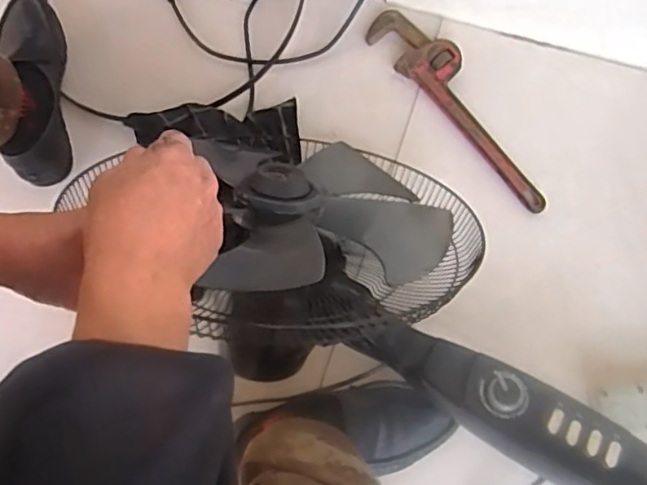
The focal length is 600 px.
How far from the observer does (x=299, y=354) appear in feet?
2.084

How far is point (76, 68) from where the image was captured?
0.839 metres

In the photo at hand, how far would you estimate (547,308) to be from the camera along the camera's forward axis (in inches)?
29.27

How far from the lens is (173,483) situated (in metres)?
0.250

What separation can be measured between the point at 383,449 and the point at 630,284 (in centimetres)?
36.4

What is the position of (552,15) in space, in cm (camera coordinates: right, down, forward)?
(30.0, -29.7, 77.9)

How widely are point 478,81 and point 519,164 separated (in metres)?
0.129

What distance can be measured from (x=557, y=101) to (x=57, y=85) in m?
0.665

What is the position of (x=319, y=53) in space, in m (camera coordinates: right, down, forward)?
(-0.005, -0.263, 0.832)

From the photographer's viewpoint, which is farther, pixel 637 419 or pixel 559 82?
pixel 559 82

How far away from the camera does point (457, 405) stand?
584mm

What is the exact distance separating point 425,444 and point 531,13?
565 millimetres

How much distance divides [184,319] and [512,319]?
0.533 m

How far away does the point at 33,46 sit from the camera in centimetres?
74.7

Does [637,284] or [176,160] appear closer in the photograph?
[176,160]

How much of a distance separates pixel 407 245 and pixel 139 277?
33.4 cm

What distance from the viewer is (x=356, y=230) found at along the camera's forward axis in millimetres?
597

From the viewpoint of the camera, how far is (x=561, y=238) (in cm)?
74.5

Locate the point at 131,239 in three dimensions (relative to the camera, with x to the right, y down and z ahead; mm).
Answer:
(-100, -2, 316)

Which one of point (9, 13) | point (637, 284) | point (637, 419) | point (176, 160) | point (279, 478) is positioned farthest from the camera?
point (9, 13)

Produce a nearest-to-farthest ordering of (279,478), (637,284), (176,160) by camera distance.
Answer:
(176,160) → (279,478) → (637,284)

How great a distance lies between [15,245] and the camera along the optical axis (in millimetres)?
389

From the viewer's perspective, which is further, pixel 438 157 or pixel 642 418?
pixel 438 157
